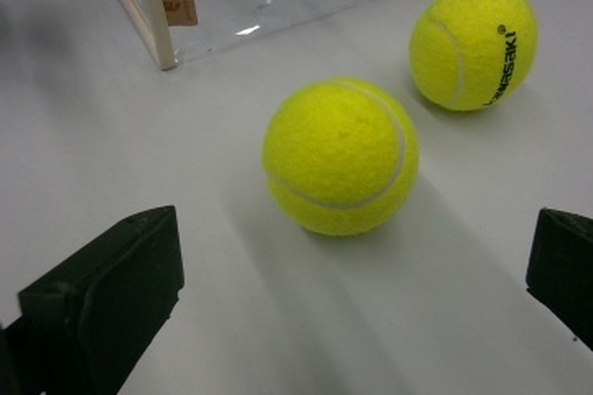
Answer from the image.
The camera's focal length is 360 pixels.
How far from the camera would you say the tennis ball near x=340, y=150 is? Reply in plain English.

The distance from the camera to the tennis ball near x=340, y=150 is 123 mm.

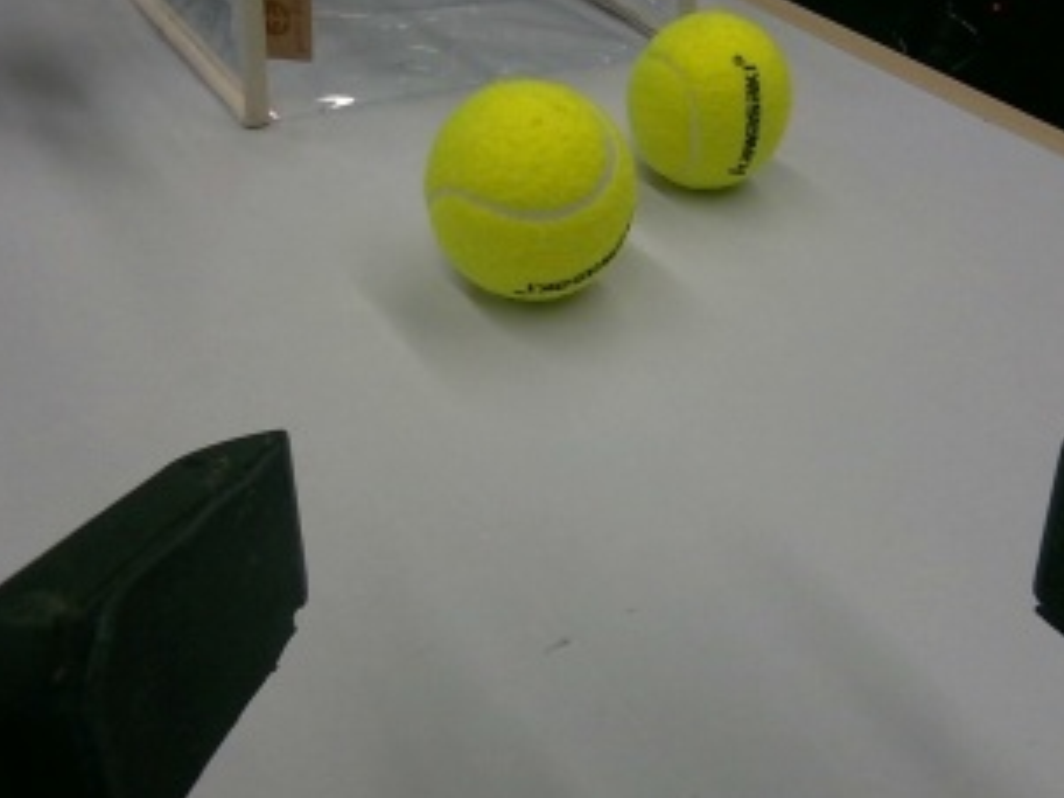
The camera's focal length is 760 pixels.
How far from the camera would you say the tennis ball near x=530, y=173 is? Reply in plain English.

The distance from the camera to the tennis ball near x=530, y=173 is 209 mm.

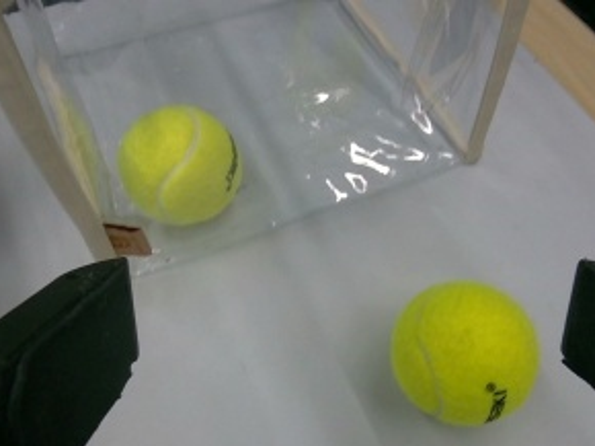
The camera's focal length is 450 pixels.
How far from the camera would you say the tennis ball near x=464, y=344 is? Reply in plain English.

The distance from the camera to the tennis ball near x=464, y=344 is 182 mm.

